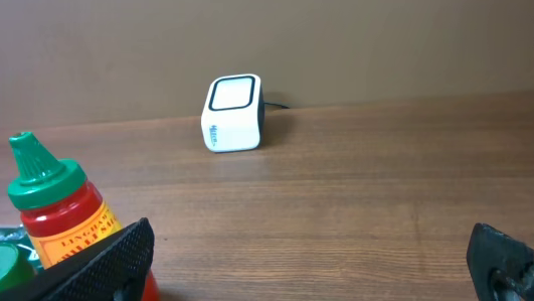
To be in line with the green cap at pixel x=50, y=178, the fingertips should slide six inches to the left.
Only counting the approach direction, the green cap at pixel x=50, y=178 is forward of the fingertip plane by four inches.
